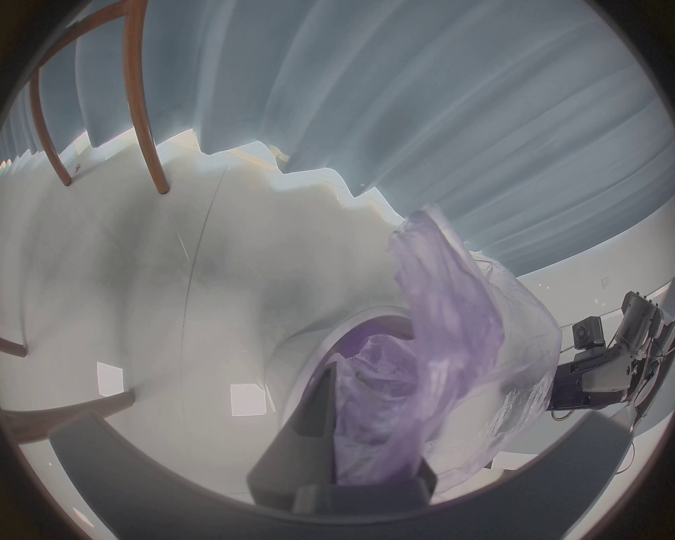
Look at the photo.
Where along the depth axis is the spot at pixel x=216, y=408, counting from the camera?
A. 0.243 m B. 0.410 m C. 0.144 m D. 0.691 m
A. 0.243 m
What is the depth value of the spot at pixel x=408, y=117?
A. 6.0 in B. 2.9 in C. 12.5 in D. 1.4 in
C. 12.5 in
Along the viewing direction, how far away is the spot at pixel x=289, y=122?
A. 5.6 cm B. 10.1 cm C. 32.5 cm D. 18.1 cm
C. 32.5 cm
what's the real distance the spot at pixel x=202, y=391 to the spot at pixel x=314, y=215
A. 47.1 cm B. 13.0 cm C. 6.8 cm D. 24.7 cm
A. 47.1 cm
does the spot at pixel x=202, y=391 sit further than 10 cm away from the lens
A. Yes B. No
A. Yes
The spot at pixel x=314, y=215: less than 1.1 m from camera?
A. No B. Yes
B. Yes
